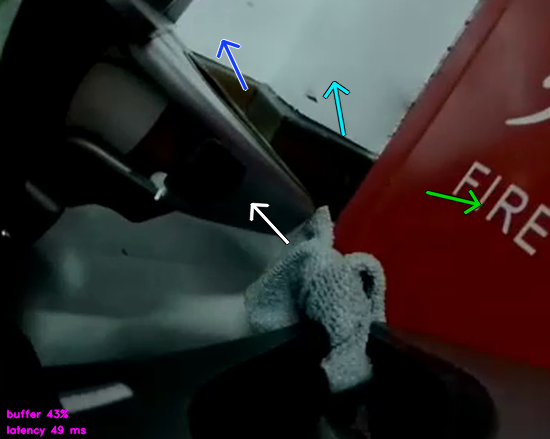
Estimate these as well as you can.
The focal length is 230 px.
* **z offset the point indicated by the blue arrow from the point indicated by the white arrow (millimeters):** 276
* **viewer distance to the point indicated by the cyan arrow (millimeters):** 305
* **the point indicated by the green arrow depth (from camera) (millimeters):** 71
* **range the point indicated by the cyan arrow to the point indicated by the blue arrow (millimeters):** 218
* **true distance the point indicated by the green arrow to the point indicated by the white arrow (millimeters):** 90
